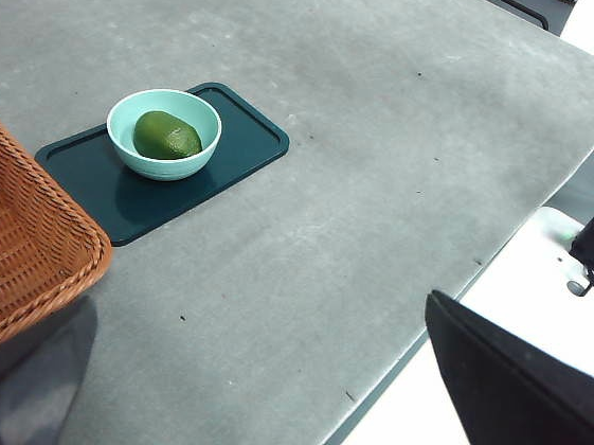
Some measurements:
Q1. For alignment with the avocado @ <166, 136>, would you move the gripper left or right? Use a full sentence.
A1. In this image, the avocado @ <166, 136> sits on the gripper's left.

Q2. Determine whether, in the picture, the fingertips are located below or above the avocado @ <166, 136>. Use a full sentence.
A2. In the picture, the fingertips are below the avocado @ <166, 136>.

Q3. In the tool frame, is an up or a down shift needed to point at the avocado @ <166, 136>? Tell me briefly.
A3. You'd move down.

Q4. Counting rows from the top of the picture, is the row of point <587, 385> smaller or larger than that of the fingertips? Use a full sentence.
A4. The row number is larger for point <587, 385>.

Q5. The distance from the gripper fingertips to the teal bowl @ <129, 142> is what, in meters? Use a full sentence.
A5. Measured from the fingertips, the teal bowl @ <129, 142> is 0.448 meters away.

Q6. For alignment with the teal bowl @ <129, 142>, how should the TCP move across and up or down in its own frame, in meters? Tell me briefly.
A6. Move 0.150 meters to the left and 0.066 meters down.

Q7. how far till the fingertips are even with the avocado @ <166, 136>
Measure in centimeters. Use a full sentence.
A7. Counting only the direction the gripper points, the avocado @ <166, 136> is ahead of the jaw tips by 40.2 centimeters.

